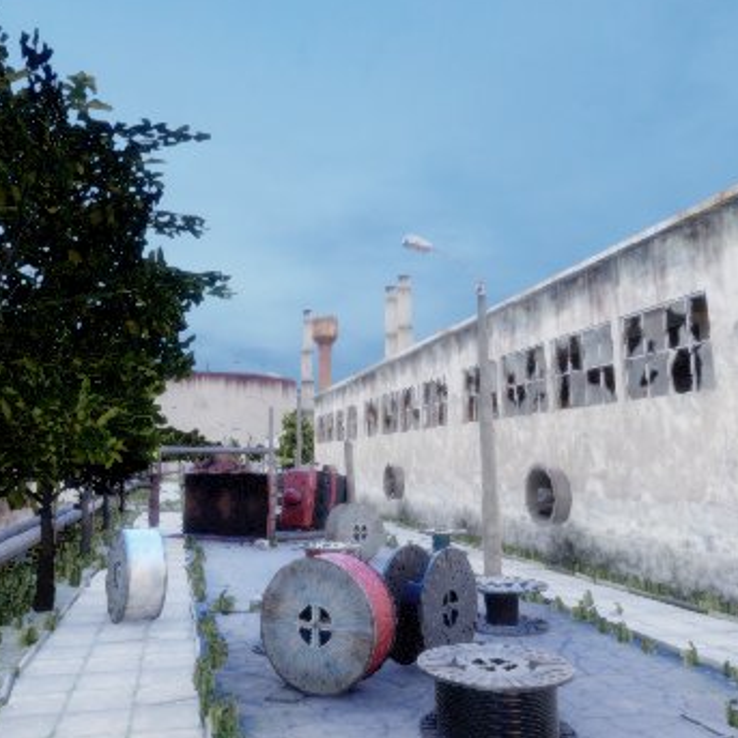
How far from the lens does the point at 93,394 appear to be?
7960 millimetres

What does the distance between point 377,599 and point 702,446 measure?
1122cm

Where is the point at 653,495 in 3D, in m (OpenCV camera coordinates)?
(7.98, 3.55, 20.25)

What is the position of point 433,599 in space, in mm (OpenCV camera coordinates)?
(1070, 3932, 12170)

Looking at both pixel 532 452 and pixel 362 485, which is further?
pixel 362 485

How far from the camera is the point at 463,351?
3335cm

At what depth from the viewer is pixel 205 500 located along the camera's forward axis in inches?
1362

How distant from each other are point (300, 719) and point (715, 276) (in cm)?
1457

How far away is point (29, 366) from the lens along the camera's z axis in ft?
21.1

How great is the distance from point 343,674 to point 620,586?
12.3m

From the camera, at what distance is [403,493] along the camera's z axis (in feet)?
136

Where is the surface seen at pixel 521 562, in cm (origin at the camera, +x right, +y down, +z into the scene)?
(551, 704, 2604)

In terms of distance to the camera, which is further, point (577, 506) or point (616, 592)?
point (577, 506)

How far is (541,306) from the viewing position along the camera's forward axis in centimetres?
2638

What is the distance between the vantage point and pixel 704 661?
42.9ft

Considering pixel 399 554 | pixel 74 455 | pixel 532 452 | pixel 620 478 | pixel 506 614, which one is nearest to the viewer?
pixel 74 455

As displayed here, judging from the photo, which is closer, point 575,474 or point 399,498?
point 575,474

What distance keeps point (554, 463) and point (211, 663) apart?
52.8 feet

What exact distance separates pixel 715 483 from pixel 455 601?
29.0 ft

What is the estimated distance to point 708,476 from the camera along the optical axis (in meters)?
18.2

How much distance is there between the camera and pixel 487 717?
901cm

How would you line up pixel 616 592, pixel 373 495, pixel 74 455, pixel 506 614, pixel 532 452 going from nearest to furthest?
pixel 74 455, pixel 506 614, pixel 616 592, pixel 532 452, pixel 373 495

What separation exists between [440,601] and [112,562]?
27.7 feet
